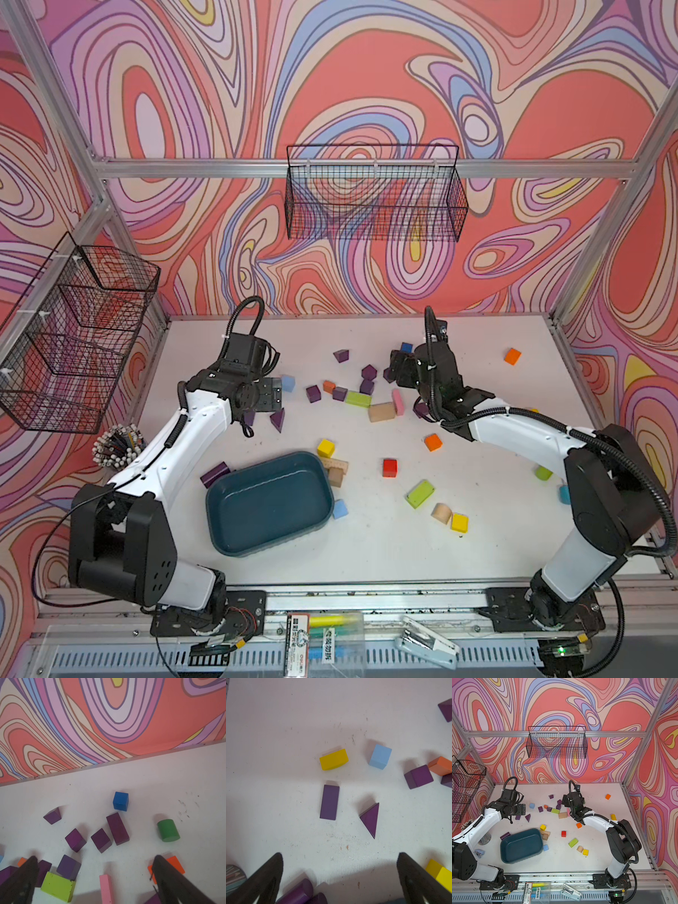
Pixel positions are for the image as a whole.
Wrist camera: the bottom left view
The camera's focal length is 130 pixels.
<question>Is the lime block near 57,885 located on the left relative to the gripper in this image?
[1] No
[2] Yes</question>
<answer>2</answer>
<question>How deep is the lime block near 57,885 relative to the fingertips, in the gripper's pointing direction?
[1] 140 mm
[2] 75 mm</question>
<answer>2</answer>
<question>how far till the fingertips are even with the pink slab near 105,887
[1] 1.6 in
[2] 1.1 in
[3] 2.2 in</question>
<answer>3</answer>
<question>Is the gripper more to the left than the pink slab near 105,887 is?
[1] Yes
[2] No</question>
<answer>1</answer>
